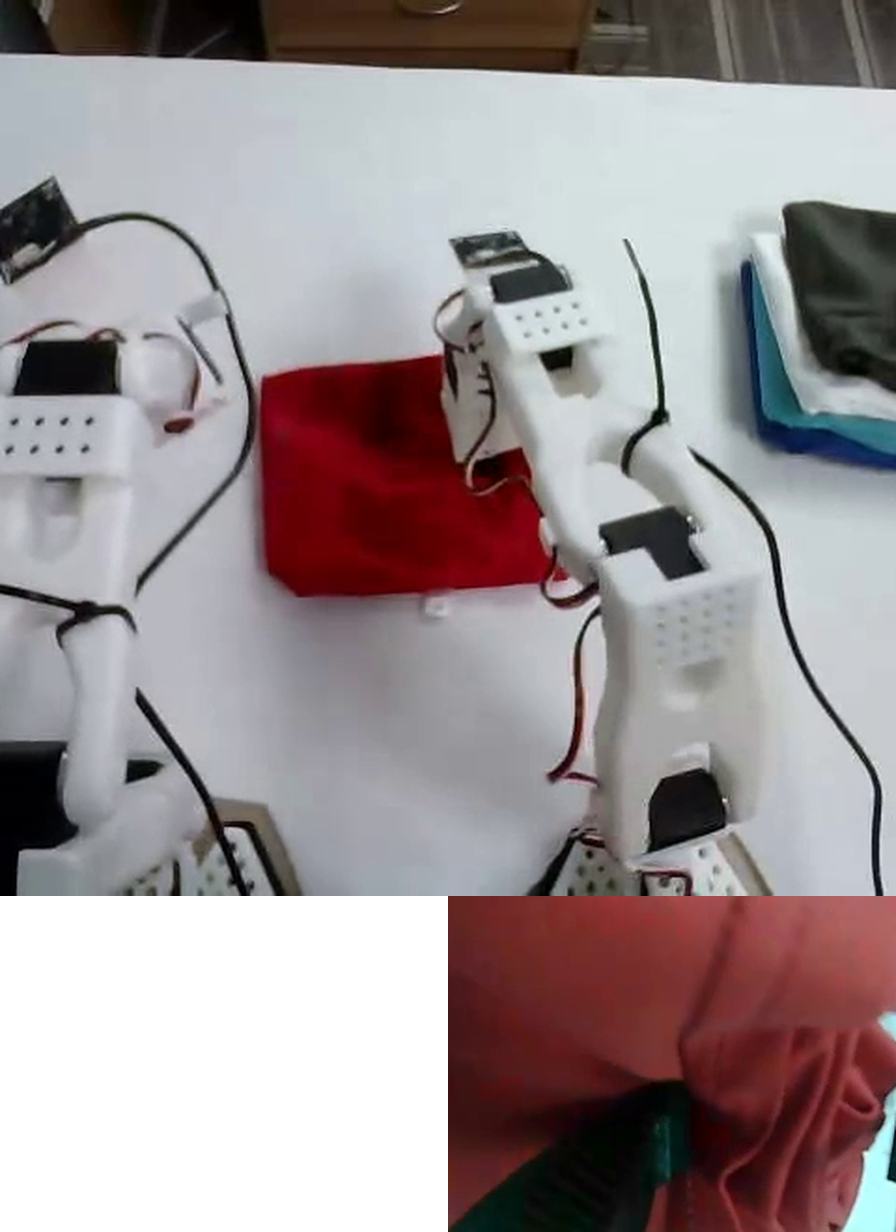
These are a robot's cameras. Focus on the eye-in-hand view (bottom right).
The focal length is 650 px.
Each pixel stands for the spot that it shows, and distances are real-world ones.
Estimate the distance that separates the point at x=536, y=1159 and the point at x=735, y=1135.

4 cm

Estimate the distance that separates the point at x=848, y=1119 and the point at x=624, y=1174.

4 cm

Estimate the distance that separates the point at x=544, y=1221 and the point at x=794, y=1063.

5 cm

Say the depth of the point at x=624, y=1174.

10 cm

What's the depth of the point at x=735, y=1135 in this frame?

12 cm

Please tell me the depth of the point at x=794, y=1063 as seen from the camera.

12 cm

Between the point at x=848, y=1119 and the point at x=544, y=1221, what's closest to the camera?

the point at x=544, y=1221

